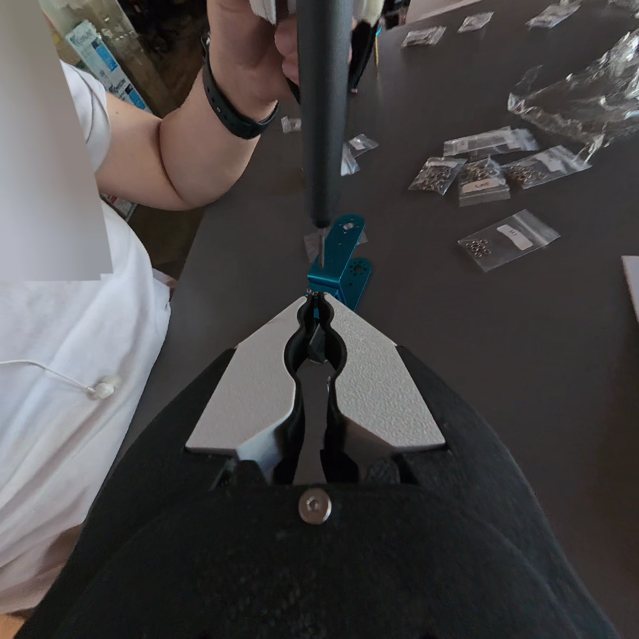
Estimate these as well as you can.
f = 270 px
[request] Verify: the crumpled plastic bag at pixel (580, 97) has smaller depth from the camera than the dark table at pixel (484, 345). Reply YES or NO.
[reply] NO
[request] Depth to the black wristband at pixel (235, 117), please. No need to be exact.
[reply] 9 in
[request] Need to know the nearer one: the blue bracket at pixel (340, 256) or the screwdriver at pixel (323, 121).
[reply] the screwdriver
